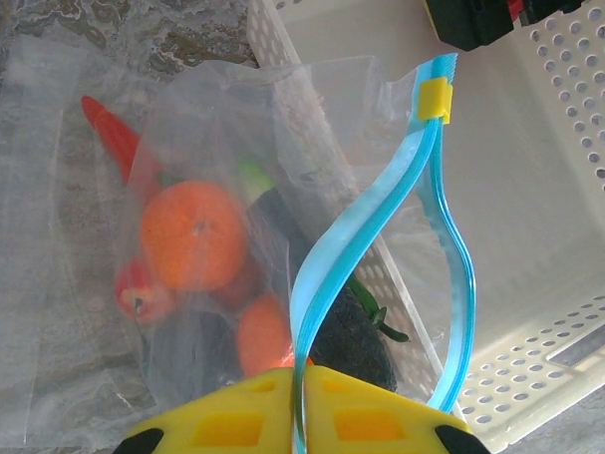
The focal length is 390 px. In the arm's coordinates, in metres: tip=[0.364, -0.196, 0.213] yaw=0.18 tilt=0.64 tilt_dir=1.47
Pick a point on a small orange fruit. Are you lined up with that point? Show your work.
Small orange fruit: at (263, 334)
Spot straight below the gripper: (249, 338)
Offset right in the image ≈ 0.009 m
Offset up in the image ≈ 0.003 m
Image right, in the arm's axes = (cos(yaw), sin(yaw)) = (cos(0.18), sin(0.18)) = (0.984, 0.179)
Image up, in the arm's axes = (-sin(yaw), cos(yaw)) = (-0.179, 0.984)
Move = offset right × image right + offset up × image up = 0.009 × (0.984, 0.179) + 0.003 × (-0.179, 0.984) = (0.008, 0.005) m
New position = tip + move = (0.364, -0.196) + (0.008, 0.005) = (0.372, -0.191) m
Distance to move = √(0.008² + 0.005²) = 0.009 m
Lined up (within 0.02 m)? 0.009 < 0.02, so yes
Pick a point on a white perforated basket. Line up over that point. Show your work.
White perforated basket: at (536, 258)
Spot straight below the gripper: (249, 338)
Offset right in the image ≈ 0.251 m
Offset up in the image ≈ 0.057 m
Image right, in the arm's axes = (cos(yaw), sin(yaw)) = (cos(0.18), sin(0.18)) = (0.984, 0.179)
Image up, in the arm's axes = (-sin(yaw), cos(yaw)) = (-0.179, 0.984)
Move = offset right × image right + offset up × image up = 0.251 × (0.984, 0.179) + 0.057 × (-0.179, 0.984) = (0.237, 0.101) m
New position = tip + move = (0.364, -0.196) + (0.237, 0.101) = (0.601, -0.095) m
Distance to move = √(0.237² + 0.101²) = 0.258 m
Lined up already (within 0.02 m)? 0.258 ≥ 0.02, so no
